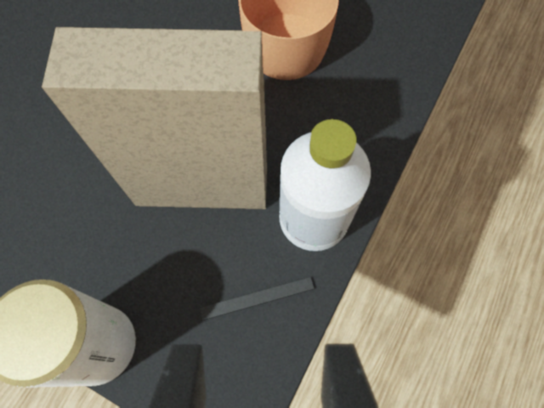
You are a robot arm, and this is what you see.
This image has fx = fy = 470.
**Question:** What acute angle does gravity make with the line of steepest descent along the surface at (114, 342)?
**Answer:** 0 degrees

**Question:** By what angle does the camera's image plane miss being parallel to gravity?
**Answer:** 69 degrees

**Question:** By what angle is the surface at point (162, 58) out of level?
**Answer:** 0 degrees

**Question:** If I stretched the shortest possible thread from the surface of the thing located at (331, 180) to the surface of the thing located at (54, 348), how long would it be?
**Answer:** 6 inches

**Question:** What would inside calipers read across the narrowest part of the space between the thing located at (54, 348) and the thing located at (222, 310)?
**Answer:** 2 inches

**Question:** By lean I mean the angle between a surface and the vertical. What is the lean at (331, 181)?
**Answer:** 33 degrees

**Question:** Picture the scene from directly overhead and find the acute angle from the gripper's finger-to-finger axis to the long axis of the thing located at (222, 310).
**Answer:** 15 degrees

